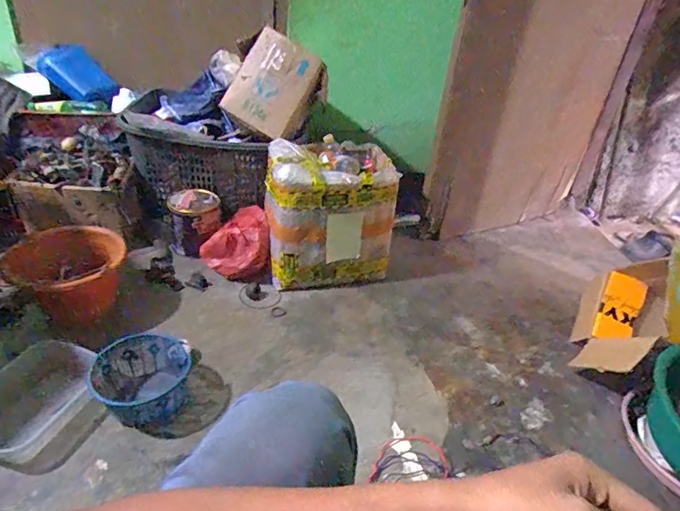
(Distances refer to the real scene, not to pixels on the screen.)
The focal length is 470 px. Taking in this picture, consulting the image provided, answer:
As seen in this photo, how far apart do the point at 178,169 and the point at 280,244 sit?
39.7 centimetres

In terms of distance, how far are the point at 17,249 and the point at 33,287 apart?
0.101 meters

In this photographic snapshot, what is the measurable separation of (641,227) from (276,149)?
65.66 inches

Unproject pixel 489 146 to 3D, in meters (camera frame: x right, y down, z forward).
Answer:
(0.515, -0.373, 1.625)

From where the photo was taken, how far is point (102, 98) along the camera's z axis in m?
1.442

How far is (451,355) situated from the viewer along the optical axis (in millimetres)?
1159

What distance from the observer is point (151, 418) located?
0.933 m

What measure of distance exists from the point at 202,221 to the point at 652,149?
173.5 centimetres

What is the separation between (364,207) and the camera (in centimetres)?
121.2

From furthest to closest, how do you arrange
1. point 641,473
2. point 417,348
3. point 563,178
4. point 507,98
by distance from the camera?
point 563,178 → point 507,98 → point 417,348 → point 641,473

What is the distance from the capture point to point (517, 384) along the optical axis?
3.655 ft

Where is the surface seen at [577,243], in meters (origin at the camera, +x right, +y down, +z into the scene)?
(0.860, -0.043, 1.696)

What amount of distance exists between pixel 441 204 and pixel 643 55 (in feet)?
2.860

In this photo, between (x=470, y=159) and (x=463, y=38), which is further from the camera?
(x=470, y=159)

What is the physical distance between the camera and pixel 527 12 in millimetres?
1416

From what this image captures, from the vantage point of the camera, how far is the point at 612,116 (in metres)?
1.684

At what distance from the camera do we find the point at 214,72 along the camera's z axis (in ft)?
4.968

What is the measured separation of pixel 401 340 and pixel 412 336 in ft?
0.126

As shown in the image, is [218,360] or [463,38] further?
[463,38]

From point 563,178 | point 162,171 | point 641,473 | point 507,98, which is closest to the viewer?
point 641,473

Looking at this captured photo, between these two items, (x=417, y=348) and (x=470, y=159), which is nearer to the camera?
(x=417, y=348)

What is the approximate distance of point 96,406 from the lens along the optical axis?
899 millimetres

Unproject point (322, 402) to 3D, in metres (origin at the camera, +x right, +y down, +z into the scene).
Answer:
(-0.015, 0.120, 0.384)
